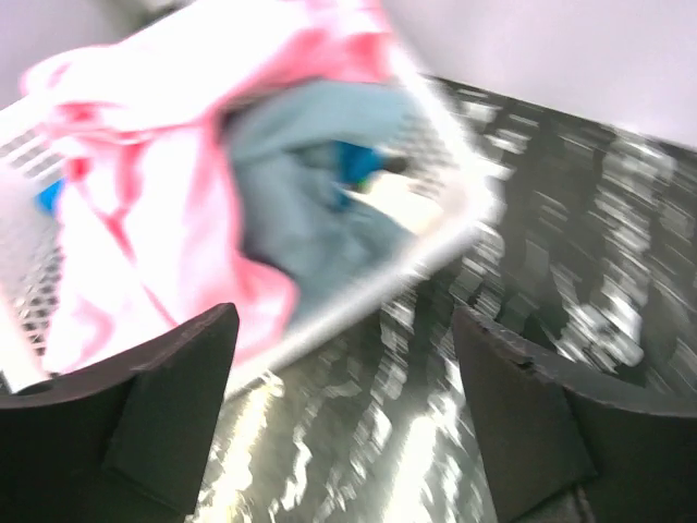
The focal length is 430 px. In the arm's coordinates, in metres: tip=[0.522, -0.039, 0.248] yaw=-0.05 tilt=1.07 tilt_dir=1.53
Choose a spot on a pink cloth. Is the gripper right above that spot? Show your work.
Pink cloth: pixel (148, 209)
Where the gripper would land: (348, 340)
Offset right in the picture ≈ -0.104 m
Offset up in the picture ≈ 0.061 m
Picture right, in the arm's axes = (cos(yaw), sin(yaw)) = (cos(-0.05), sin(-0.05)) = (0.999, -0.050)
Picture up, in the arm's axes = (-sin(yaw), cos(yaw)) = (0.050, 0.999)
Move = offset right * picture right + offset up * picture up = -0.104 * (0.999, -0.050) + 0.061 * (0.050, 0.999) = (-0.101, 0.066) m
New position = tip + move = (0.522, -0.039) + (-0.101, 0.066) = (0.421, 0.027) m
Distance to move = sqrt((-0.101)^2 + 0.066^2) = 0.121 m
Lined up (within 0.02 m)? 0.121 >= 0.02, so no
